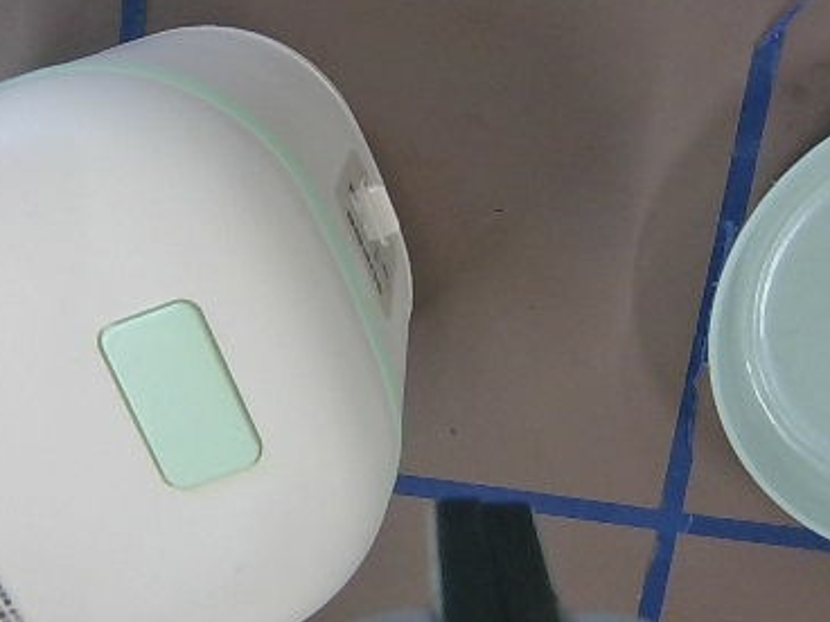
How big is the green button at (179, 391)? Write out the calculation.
Physical span ≈ 4.4 cm
Opposite edges: (143, 314), (219, 475)
Span in the image = √((219 - 143)² + (475 - 314)²) = 178 px
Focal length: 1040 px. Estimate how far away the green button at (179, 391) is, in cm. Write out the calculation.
Distance = focal length × physical span / span in the image = 1040 × 4.4 / 178 = 25.7 cm
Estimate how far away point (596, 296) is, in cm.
42.8
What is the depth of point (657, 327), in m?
0.429
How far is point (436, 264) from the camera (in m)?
0.429
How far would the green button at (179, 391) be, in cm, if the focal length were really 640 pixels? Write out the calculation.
Distance = focal length × physical span / span in the image = 640 × 4.4 / 178 = 15.8 cm
